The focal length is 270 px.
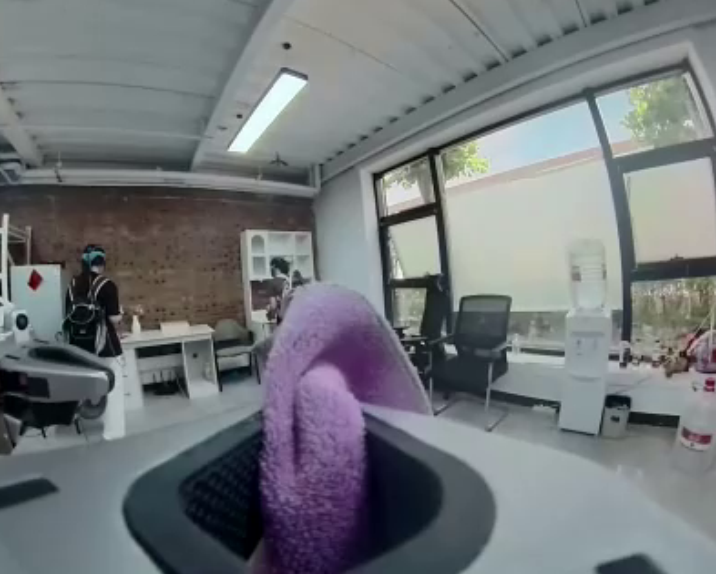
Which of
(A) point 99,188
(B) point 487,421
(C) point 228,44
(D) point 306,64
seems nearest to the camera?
(C) point 228,44

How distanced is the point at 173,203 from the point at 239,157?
3.566 ft

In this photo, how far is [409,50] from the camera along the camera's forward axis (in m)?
1.74

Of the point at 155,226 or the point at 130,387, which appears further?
the point at 155,226

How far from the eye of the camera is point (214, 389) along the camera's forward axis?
285.0 centimetres

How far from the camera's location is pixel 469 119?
2.37 m

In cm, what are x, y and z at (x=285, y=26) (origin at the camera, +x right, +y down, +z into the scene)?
(-42.2, -173.9, 134.3)

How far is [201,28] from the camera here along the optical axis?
46.27 inches

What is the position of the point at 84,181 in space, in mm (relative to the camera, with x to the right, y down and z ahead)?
(-3049, -1178, 2058)

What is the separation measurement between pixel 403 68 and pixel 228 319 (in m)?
3.52

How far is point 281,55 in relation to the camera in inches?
63.62

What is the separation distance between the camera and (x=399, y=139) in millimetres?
2934

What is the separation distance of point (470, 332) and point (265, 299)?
8.658 ft

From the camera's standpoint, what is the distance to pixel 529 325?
2566 mm

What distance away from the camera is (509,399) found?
92.41 inches

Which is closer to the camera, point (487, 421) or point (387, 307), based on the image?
point (487, 421)

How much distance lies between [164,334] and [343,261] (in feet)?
8.39

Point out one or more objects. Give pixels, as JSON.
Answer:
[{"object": "purple cloth", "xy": [314, 485]}]
